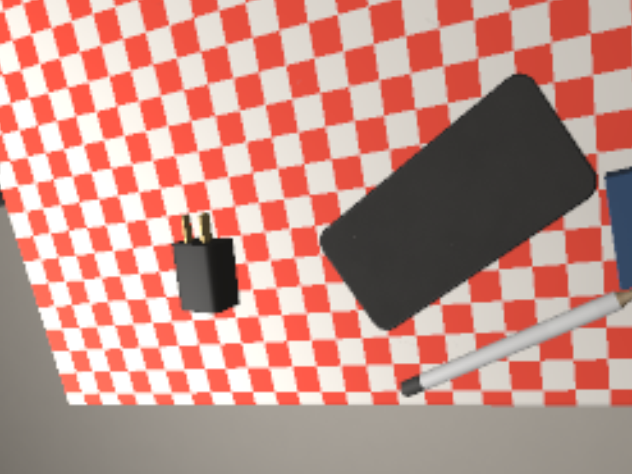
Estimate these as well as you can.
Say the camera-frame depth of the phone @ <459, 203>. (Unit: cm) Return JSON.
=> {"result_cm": 30.5}
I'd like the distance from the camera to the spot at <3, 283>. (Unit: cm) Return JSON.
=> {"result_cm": 170.7}
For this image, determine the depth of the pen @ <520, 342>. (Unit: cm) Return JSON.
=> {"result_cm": 29.7}
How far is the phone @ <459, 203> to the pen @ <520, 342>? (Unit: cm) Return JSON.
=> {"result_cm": 8.2}
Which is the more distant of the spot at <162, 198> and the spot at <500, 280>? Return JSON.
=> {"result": "spot at <162, 198>"}
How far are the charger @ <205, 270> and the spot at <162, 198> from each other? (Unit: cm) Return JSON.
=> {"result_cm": 6.9}
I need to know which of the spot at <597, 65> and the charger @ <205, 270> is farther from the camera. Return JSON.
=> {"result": "charger @ <205, 270>"}
